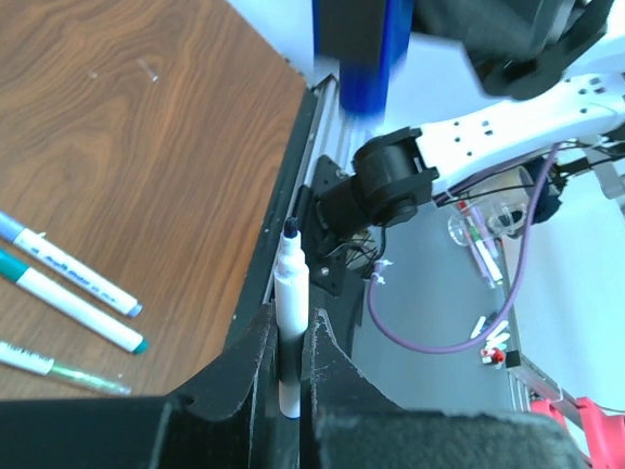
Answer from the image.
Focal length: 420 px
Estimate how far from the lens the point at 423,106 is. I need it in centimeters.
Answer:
Close to 72.0 cm.
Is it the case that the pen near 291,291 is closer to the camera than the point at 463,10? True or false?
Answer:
false
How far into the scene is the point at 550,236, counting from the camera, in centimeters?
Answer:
Roughly 266.3 cm.
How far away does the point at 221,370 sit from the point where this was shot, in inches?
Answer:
Estimated at 3.5 in.
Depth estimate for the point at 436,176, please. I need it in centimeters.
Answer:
Roughly 42.0 cm.
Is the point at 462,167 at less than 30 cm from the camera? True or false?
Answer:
false
